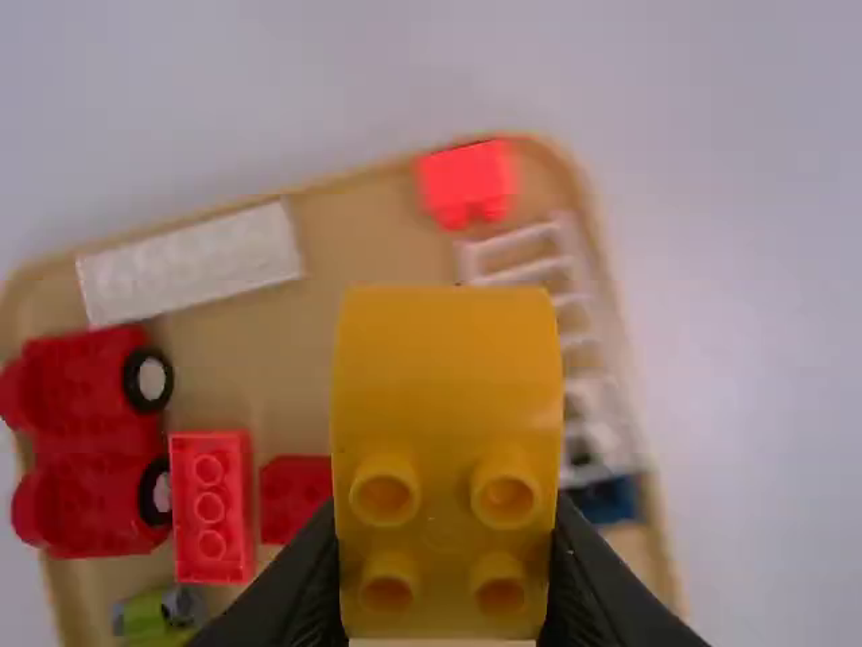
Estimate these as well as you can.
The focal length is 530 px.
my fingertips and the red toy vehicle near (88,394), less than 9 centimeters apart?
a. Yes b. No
b. No
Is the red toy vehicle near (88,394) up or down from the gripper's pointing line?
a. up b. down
b. down
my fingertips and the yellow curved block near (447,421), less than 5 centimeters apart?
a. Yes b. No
a. Yes
